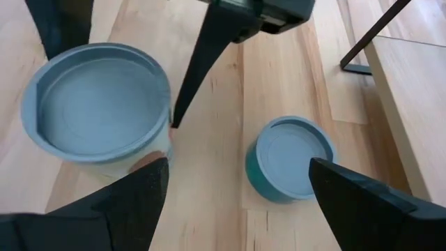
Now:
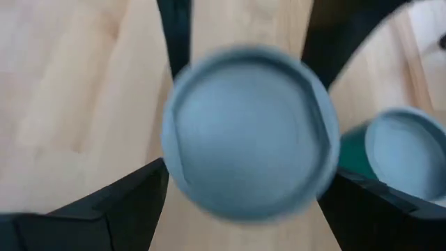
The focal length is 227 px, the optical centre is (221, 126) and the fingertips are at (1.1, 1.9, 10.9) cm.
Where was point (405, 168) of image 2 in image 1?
[291, 168]
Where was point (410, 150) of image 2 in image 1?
[297, 152]
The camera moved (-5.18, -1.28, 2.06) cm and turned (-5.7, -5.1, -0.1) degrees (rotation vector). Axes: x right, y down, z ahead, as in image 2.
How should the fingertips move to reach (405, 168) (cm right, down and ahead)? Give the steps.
Match in image 1: (291, 168)
Lens distortion: small
Without the rotation = (291, 168) rotated by (5.7, 5.1, 0.1) degrees = (313, 146)
Parallax in x = 313 − 405 = -92 px
Pixels from centre = 313 − 221 = 92 px
Depth = (focal length × move right − pixels from centre × move ahead) / parallax = (227 × (-5.18) − 92 × 2.06) / (-92) = (-1175.86 − 189.52) / (-92) = -1365.38 / (-92) = 14.8 cm
Right of the camera ≈ 12.2 cm
Down from the camera ≈ 2.8 cm
Offset = (right, down, depth) − fingertips = (12.2, 2.8, 14.8) − (1.1, 1.9, 10.9) = (11.1, 0.9, 3.9) cm
If I closed now, would that point be between the fingertips? no
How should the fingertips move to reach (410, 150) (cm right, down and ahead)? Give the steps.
Match in image 1: (297, 152)
Lens distortion: small
Without the rotation = (297, 152) rotated by (5.7, 5.1, 0.1) degrees = (320, 130)
Parallax in x = 320 − 410 = -90 px
Pixels from centre = 320 − 221 = 99 px
Depth = (focal length × move right − pixels from centre × move ahead) / parallax = (227 × (-5.18) − 99 × 2.06) / (-90) = (-1175.86 − 203.94) / (-90) = -1379.8 / (-90) = 15.3 cm
Right of the camera ≈ 13.0 cm
Down from the camera ≈ 1.7 cm
Offset = (right, down, depth) − fingertips = (13.0, 1.7, 15.3) − (1.1, 1.9, 10.9) = (11.9, -0.2, 4.4) cm
If I closed now, would that point be between the fingertips? no
